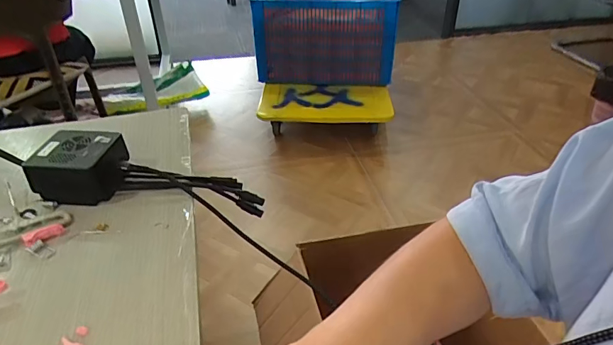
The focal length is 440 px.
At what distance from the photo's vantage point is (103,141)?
47.2cm

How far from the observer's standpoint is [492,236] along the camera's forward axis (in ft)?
1.002

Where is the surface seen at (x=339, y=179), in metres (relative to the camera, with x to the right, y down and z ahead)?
(0.130, 0.027, 1.723)

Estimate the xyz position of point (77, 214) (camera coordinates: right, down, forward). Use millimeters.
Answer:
(-235, 43, 449)

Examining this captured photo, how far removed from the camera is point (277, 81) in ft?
7.085

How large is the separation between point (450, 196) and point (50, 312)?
5.067 ft

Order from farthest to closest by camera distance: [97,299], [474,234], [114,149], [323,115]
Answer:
[323,115], [114,149], [97,299], [474,234]

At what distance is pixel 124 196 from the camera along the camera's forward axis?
46.9 cm

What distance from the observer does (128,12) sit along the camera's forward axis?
1.841 meters

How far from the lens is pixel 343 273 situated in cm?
90.8

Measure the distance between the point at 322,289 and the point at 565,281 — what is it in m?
0.658

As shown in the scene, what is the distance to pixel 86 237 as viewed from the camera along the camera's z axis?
417mm

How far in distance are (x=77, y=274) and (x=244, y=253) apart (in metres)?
0.988

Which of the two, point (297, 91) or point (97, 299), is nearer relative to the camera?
point (97, 299)

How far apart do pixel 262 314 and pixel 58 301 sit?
2.009 feet

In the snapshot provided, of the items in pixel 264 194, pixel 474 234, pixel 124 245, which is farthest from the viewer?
pixel 264 194

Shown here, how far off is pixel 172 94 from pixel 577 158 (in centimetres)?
219.5

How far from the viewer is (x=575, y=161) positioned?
0.272 m

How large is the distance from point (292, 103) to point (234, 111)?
483mm

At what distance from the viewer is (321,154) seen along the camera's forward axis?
184.5 centimetres

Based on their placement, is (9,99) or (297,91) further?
(297,91)

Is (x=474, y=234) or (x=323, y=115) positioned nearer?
(x=474, y=234)

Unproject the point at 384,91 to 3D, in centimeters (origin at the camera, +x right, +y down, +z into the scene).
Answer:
(35.5, -36.8, 199.3)
